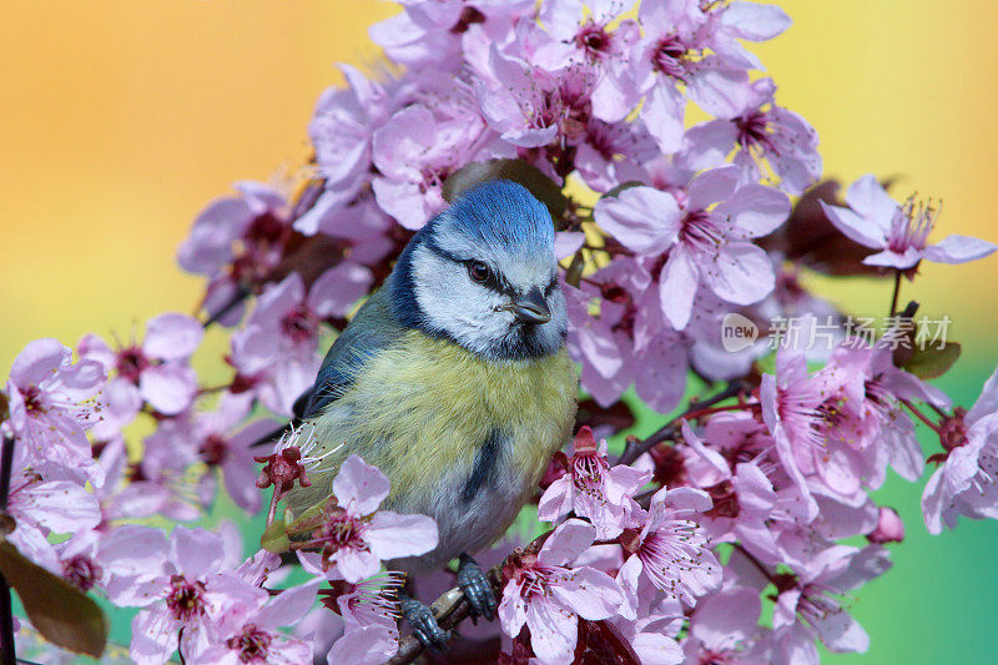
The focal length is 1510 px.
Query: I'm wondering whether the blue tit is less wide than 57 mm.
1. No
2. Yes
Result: 2. Yes
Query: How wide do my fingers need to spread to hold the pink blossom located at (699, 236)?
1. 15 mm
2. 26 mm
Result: 2. 26 mm
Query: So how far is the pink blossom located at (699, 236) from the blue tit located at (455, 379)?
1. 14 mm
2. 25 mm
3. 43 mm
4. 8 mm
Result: 3. 43 mm
